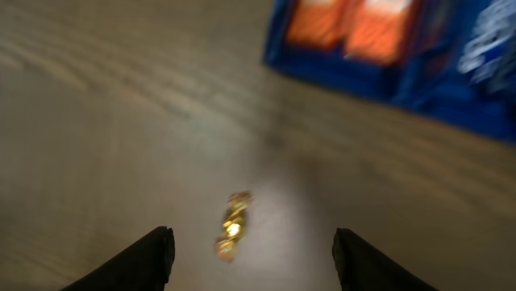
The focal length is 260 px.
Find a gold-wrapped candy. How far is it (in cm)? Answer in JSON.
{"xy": [235, 221], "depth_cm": 22.6}
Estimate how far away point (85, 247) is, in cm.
24.2
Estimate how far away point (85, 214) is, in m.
0.239
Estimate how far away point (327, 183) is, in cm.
22.3
